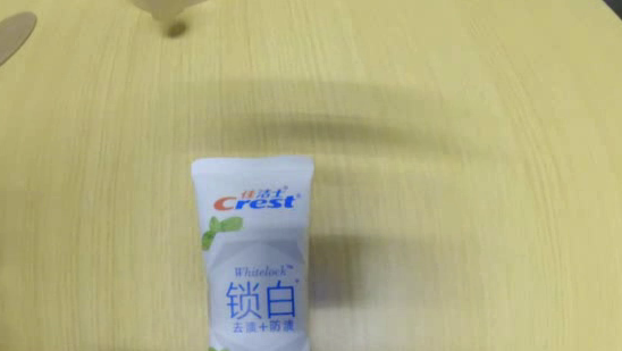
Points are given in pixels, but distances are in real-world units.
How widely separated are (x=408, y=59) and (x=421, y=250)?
0.386ft

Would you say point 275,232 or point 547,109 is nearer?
point 275,232

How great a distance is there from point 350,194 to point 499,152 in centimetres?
8.6

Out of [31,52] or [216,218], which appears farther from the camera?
[31,52]

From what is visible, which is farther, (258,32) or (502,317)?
(258,32)

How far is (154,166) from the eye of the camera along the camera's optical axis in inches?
6.19

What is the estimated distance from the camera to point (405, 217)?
0.154 m

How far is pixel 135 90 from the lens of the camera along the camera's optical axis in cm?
17.5

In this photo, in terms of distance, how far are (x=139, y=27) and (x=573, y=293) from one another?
0.976 ft

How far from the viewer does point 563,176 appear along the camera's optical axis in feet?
0.552

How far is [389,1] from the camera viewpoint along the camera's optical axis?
0.212 meters

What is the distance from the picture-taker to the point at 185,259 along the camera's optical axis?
140 millimetres

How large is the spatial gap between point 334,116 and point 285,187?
0.206 ft

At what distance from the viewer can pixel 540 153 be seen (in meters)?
0.173

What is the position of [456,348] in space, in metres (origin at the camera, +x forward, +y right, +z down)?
(0.131, 0.066, 0.079)

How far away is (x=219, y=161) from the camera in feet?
0.415

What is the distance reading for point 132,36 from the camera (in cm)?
19.1

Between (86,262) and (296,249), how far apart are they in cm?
9.8

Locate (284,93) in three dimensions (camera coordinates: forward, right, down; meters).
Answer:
(0.176, -0.012, -0.046)

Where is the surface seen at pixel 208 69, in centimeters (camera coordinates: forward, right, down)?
(18.0, -5.1, -6.5)

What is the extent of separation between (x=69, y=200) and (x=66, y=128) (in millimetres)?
49
